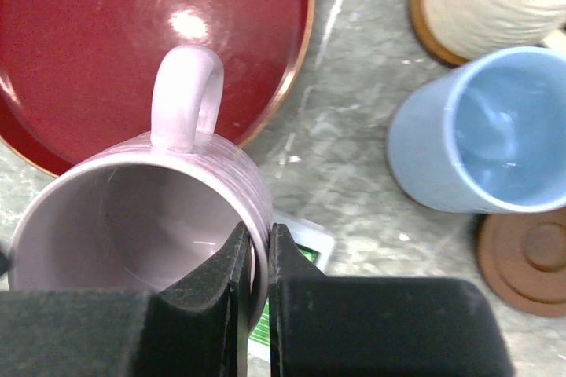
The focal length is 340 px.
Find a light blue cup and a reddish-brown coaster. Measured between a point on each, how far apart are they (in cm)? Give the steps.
Light blue cup: at (497, 135), depth: about 24.7 cm
Reddish-brown coaster: at (541, 249), depth: about 27.1 cm
Offset across the image: about 10.2 cm
Depth offset = 27.1 - 24.7 = 2.4 cm
Total distance = sqrt(offset across the image^2 + depth offset^2) = sqrt(10.2^2 + 2.4^2) = 10.5 cm
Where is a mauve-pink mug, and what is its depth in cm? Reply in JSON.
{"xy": [126, 223], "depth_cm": 17.3}
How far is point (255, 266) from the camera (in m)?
0.124
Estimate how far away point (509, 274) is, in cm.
27.0
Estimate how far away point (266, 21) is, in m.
0.282
